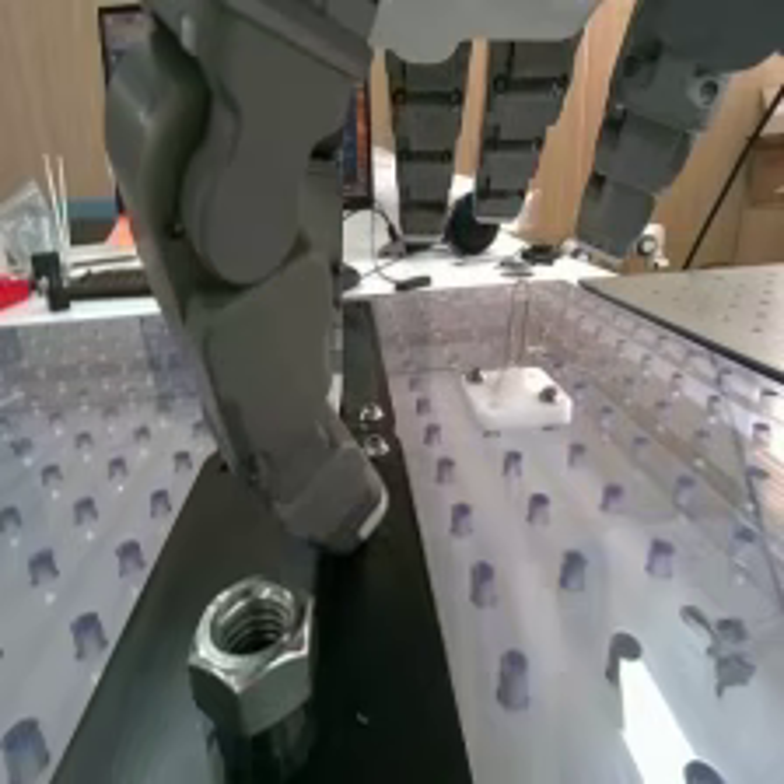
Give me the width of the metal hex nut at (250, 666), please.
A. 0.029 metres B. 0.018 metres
B

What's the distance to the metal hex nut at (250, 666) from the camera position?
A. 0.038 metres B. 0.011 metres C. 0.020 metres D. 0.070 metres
D

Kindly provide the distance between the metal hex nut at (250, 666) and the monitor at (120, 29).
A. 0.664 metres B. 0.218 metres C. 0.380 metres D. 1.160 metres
D

